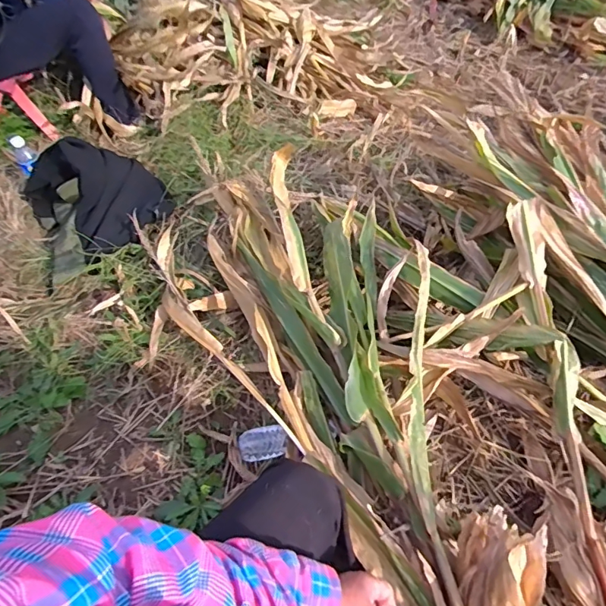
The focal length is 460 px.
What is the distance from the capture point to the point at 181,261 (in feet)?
3.899

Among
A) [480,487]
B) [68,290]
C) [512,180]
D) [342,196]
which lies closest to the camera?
[480,487]

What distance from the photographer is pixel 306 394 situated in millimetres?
914

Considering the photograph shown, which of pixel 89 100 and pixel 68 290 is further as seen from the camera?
pixel 89 100

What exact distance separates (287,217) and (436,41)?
175.0 cm

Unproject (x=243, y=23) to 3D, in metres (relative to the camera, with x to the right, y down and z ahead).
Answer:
(-0.234, -1.097, 1.814)

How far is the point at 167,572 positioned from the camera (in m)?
0.339

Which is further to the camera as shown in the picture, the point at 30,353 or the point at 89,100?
the point at 89,100

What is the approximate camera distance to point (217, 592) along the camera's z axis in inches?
14.67

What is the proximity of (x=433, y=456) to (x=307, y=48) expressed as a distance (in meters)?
1.573

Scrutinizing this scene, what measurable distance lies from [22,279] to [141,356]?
50.5 cm

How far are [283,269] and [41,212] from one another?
83.2 centimetres

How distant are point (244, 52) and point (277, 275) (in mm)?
1156

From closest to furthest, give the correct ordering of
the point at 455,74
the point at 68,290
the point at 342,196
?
the point at 68,290 → the point at 342,196 → the point at 455,74

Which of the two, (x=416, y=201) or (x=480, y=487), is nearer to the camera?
(x=480, y=487)

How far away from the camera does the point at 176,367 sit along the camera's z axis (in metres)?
1.086

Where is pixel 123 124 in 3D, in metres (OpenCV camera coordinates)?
(-0.624, -0.619, 1.607)

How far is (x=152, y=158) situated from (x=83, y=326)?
2.150 feet

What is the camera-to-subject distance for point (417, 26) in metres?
2.340

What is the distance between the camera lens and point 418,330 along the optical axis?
915 millimetres

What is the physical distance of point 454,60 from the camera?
213.4cm

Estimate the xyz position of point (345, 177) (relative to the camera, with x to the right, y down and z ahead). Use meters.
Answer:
(0.141, -0.421, 1.551)

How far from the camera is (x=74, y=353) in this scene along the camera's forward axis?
1.102 meters
